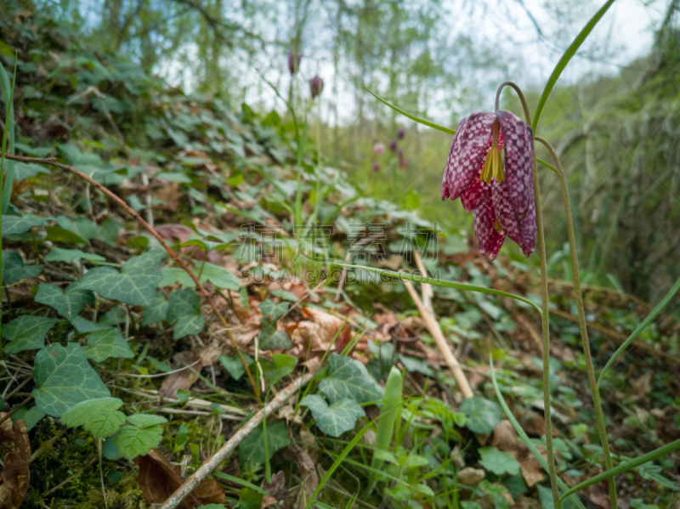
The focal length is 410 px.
width across the drooping fritillary flower at (494, 178) - 0.03 m
lens-to-yellow stamen at (493, 159) distance - 0.12 m
the drooping fritillary flower at (494, 178) / the green grass blade at (441, 284) distance - 0.04 m
object length the drooping fritillary flower at (494, 178) - 0.04 m
the yellow stamen at (493, 159) major axis length - 0.02 m
the checkered purple petal at (518, 161) length estimate - 0.04 m
